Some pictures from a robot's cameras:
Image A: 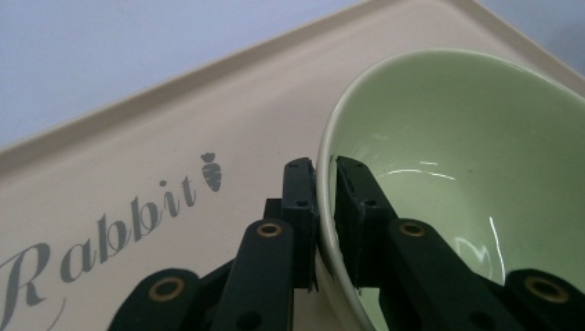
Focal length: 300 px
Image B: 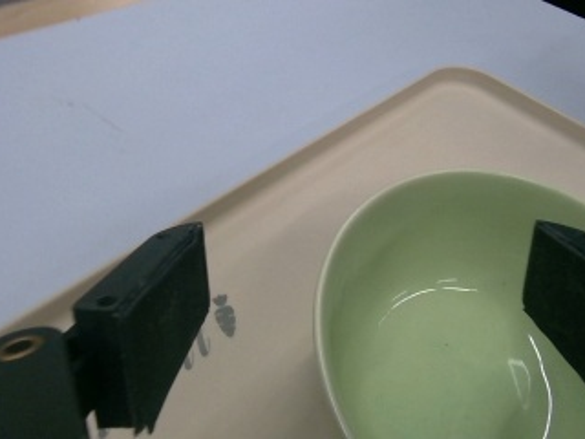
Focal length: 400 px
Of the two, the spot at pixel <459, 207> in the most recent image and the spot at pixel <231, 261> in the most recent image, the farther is the spot at pixel <231, 261> in the most recent image.
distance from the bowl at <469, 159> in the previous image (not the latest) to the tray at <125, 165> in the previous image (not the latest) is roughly 6.0 inches
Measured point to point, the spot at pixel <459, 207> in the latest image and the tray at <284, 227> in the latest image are 3.5 inches apart.
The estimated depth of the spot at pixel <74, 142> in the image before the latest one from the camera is 5.0 inches.
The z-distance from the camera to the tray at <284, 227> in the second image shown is 8.1 inches.
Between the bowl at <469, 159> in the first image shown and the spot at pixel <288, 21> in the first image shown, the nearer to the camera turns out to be the bowl at <469, 159> in the first image shown.
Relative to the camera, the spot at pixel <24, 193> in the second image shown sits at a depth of 8.5 inches.
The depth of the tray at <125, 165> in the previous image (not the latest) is 5.2 inches.
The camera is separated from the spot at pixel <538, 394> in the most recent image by 6.2 inches.
